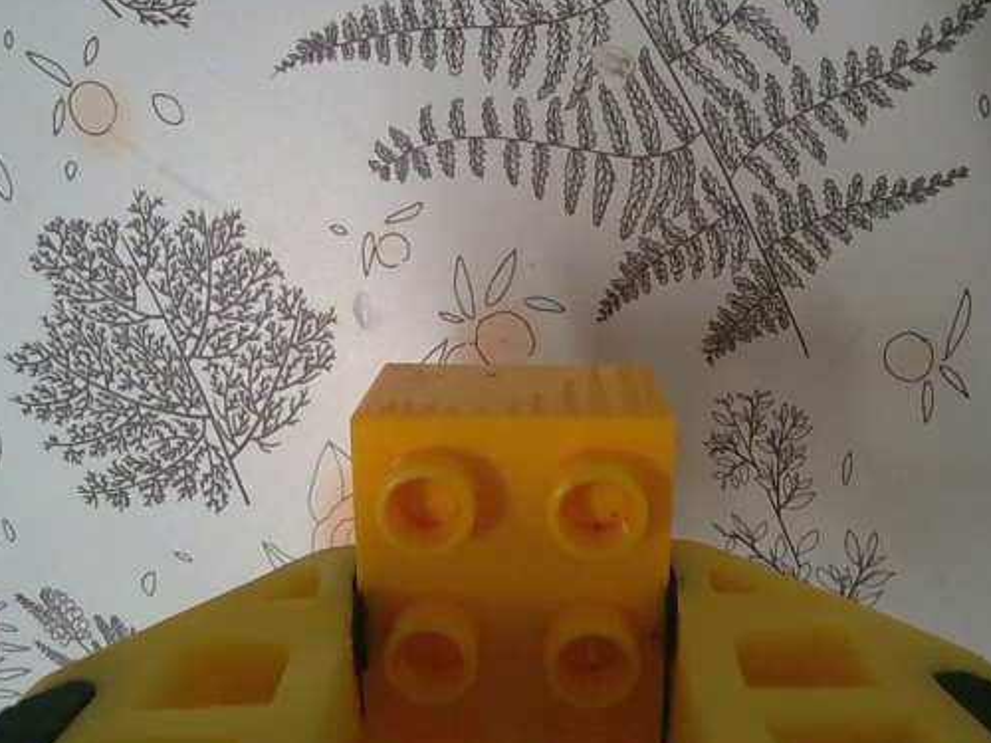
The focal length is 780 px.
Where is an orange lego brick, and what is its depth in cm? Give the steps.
Position in the image: (516, 484)
Opposite edges: (357, 567), (668, 567)
Apparent size = 668 - 357 = 311 px
Actual size: about 3.3 cm
Distance from the camera = focal length * actual size / apparent size = 780 * 3.3 / 311 = 8.3 cm
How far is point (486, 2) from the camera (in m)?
0.12
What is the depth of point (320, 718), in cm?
6.2
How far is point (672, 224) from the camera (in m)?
0.13
